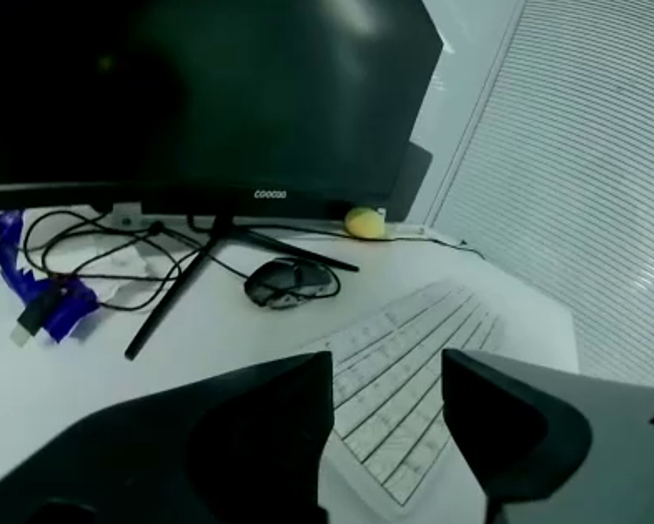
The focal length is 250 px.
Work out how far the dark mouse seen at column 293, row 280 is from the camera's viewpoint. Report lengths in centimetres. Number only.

29.9

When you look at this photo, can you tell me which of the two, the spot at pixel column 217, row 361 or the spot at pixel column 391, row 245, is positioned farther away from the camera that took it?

spot at pixel column 391, row 245

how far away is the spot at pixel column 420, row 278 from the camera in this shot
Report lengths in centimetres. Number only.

47.6

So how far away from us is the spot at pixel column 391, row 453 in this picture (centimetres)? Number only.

17.5

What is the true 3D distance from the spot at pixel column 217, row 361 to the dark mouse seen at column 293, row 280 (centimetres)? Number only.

11.9

